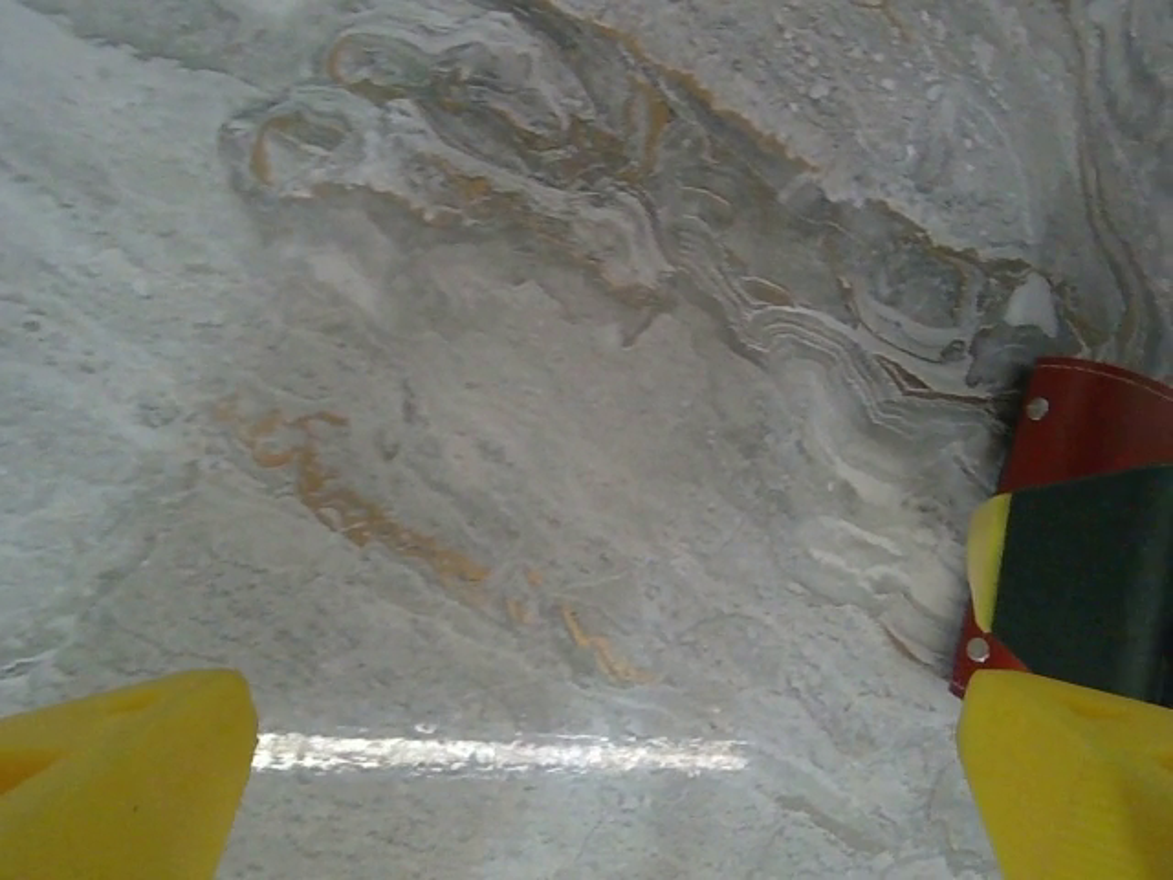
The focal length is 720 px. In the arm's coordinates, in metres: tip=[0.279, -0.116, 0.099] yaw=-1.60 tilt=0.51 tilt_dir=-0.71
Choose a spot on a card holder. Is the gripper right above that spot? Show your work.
Card holder: pixel (1100, 395)
Spot straight below the gripper: (488, 565)
Error right in the image ≈ 0.169 m
Error up in the image ≈ 0.041 m
Image right, in the arm's axes = (cos(yaw), sin(yaw)) = (cos(-1.60), sin(-1.60)) = (-0.029, -1.000)
Image up, in the arm's axes = (-sin(yaw), cos(yaw)) = (1.000, -0.029)
Move = error right × image right + error up × image up = 0.169 × (-0.029, -1.000) + 0.041 × (1.000, -0.029) = (0.036, -0.170) m
Target = tip + move = (0.279, -0.116) + (0.036, -0.170) = (0.315, -0.286) m
Length of the move = √(0.036² + (-0.170)²) = 0.174 m
Lined up (within 0.02 m)? 0.174 ≥ 0.02, so no
